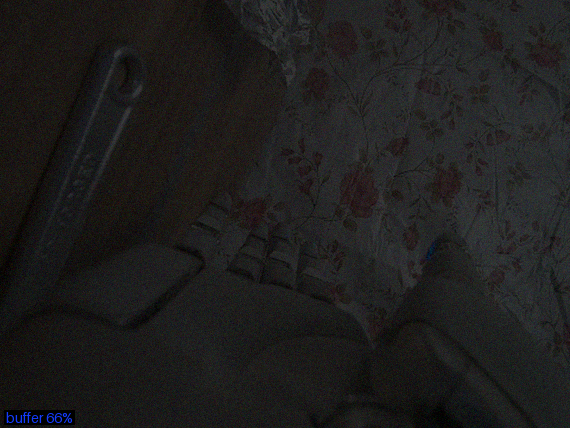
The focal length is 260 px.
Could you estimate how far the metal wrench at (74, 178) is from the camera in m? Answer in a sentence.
The metal wrench at (74, 178) sits about 0.117 m away.

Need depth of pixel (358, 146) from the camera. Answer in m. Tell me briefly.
About 0.506 m.

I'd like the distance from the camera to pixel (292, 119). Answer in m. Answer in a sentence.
It's roughly 0.503 m from the lens.

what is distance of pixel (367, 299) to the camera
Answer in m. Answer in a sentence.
The depth is 0.500 m.

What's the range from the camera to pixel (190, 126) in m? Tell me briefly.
Roughly 0.204 m from the viewpoint.

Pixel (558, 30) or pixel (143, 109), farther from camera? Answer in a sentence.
Pixel (558, 30) sits farther back.

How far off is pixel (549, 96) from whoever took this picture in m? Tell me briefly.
0.516 m.

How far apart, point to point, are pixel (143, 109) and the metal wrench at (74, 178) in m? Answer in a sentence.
I get 0.051 m.

